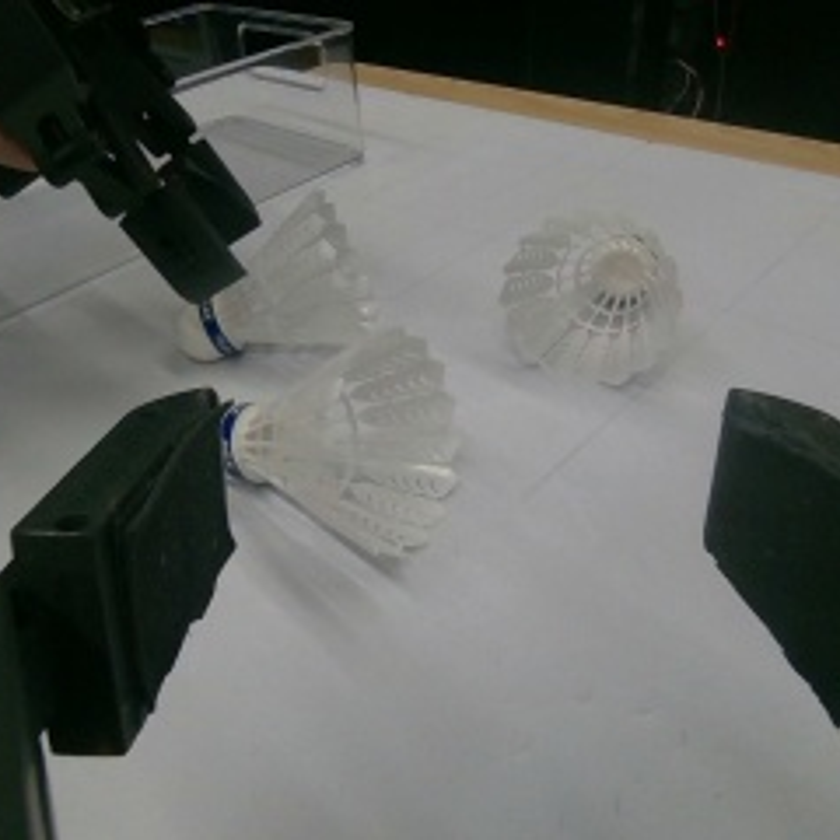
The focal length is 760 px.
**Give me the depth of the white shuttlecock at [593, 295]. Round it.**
27cm.

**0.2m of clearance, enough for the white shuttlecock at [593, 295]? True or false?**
true

